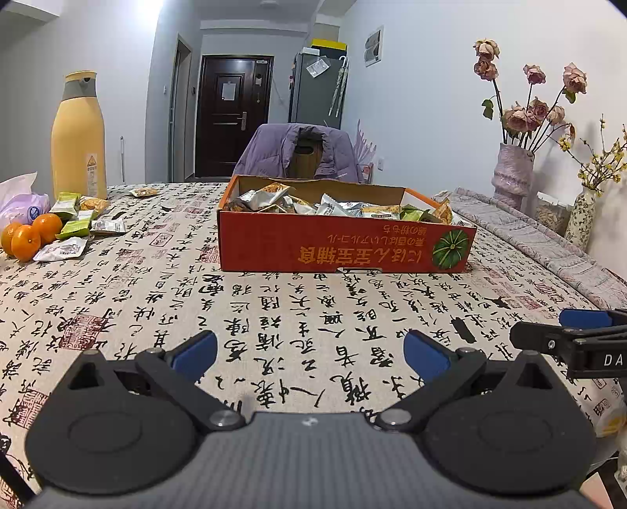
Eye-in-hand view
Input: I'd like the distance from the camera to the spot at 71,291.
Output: 0.24 m
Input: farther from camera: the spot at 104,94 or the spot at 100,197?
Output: the spot at 104,94
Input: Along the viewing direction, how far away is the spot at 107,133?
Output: 2.11 m
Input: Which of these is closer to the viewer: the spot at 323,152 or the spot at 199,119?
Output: the spot at 323,152
